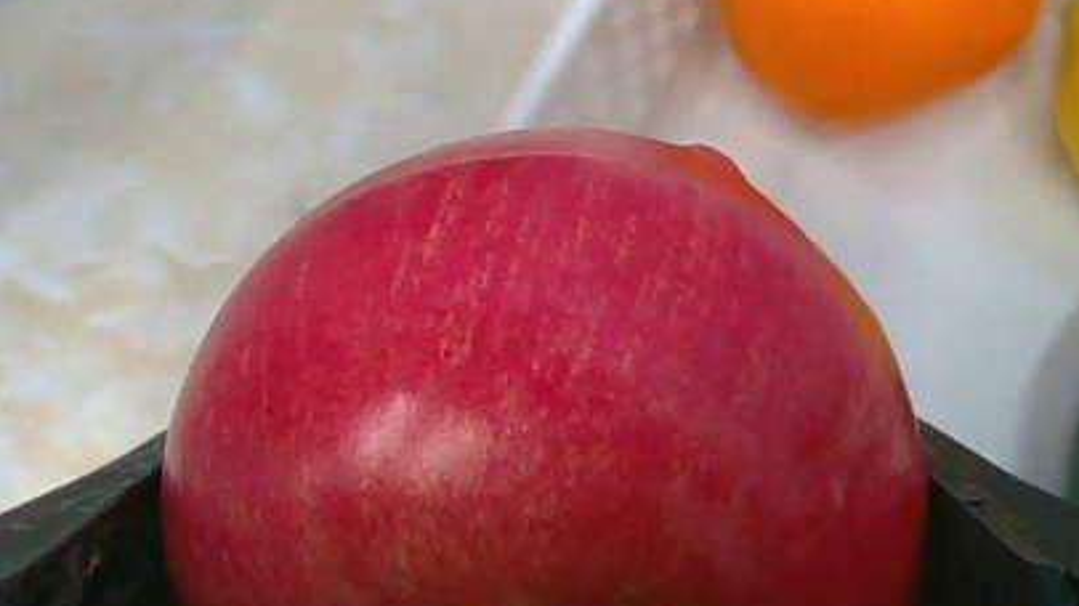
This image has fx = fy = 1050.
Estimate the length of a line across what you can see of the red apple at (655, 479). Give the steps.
Actual size ≈ 7.2 cm
Opposite edges: (175, 582), (916, 424)
Size in pixels = √((916 − 175)² + (582 − 424)²) = 758 px
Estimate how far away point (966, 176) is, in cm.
28.6
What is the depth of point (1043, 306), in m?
0.274
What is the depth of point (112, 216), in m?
0.303
